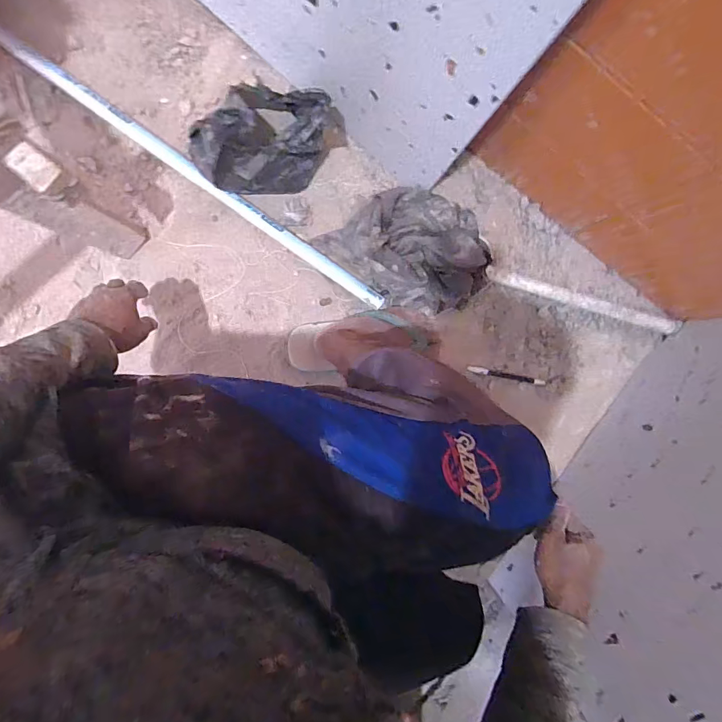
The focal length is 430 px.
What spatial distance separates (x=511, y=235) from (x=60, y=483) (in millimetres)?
768

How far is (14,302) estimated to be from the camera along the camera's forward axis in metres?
0.753

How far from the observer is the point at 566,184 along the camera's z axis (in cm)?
71.9

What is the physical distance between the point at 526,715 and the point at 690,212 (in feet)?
2.343

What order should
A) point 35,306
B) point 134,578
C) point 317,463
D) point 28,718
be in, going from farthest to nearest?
point 35,306 > point 317,463 > point 134,578 > point 28,718

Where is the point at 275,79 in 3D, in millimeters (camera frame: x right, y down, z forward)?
(-150, -491, 757)

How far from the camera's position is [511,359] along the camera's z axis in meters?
0.812

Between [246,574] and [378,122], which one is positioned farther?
[378,122]

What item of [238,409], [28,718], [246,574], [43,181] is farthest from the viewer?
[43,181]

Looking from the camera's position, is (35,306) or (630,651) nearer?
(630,651)

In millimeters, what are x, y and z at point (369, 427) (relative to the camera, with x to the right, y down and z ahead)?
(7, 53, 343)

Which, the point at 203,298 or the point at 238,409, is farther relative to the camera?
the point at 203,298

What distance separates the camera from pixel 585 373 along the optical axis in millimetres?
840

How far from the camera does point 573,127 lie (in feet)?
2.075

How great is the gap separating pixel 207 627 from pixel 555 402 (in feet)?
2.572

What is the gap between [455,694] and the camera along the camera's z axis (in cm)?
75.1

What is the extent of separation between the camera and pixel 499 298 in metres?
0.792

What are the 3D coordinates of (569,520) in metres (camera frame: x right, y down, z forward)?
(0.259, 0.198, 0.540)

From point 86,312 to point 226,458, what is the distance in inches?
11.97

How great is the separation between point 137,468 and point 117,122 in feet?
2.260

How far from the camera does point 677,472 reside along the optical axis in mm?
619

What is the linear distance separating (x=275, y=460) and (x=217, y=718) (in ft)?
0.640

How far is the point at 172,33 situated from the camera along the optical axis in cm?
76.6
